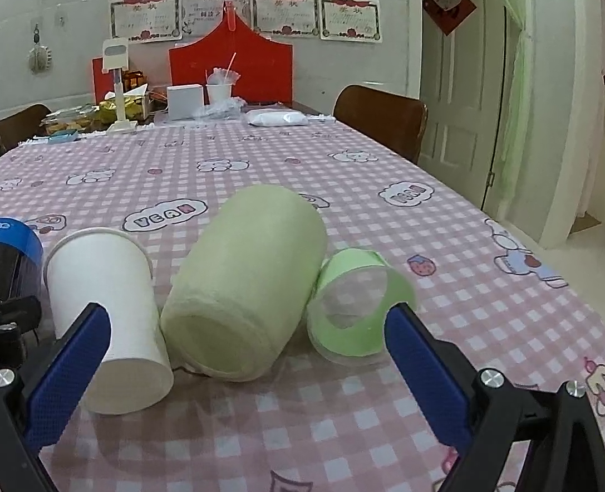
Where along the depth axis is the surface at [30, 38], counting from the camera (cm)? A rough figure will do. Use a full sentence. The surface at [30, 38] has a depth from the camera of 83 cm.
Checking: how far is the surface at [73, 69] from my camera right now (cm)? A rough figure will do. Use a full sentence. The range from the camera to the surface at [73, 69] is 96 cm.
Check if the surface at [529, 343] is closer to camera than the surface at [453, 178]. Answer yes or no. Yes
Compared with the surface at [257, 113], is the surface at [331, 361] farther from the camera? Answer yes or no. No
Distance of the surface at [456, 209] relative to the surface at [257, 113] (cm)? A rough figure will do. Use a full sentence. The distance separating the surface at [257, 113] and the surface at [456, 209] is roughly 52 cm.
How far do you reckon the surface at [331, 361] is from the surface at [529, 343] (cm)? A rough figure will do. Use a full sentence. Going straight from the surface at [331, 361] to the surface at [529, 343] covers 15 cm.
